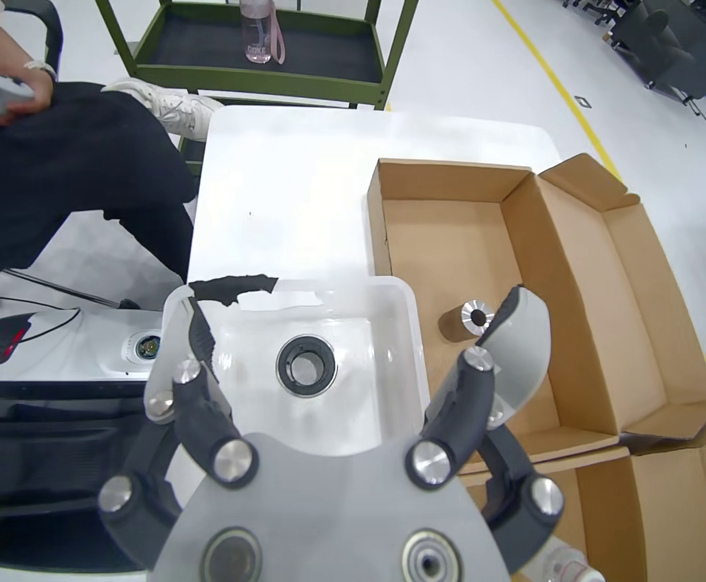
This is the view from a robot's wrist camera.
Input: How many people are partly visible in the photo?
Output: There is one person partly visible.
Input: Please compute the straight-line distance between the green cart at (253, 71) and the pink bottle at (258, 32). Roughly is fine. Answer in a sentence.
Output: The estimated distance from the pink bottle at (258, 32) to the green cart at (253, 71) is 15 cm.
Input: Is point (329, 376) further away from the camera than the green cart at (253, 71)?
Output: nope
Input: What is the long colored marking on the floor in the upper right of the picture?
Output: A yellow line
Input: What's the camera depth reading for the pink bottle at (258, 32)? Roughly is fine. Answer in a sentence.
Output: The pink bottle at (258, 32) is at a depth of 67 cm.
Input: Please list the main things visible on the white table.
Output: Cardboard boxes, a white plastic bin, metallic cylindrical parts
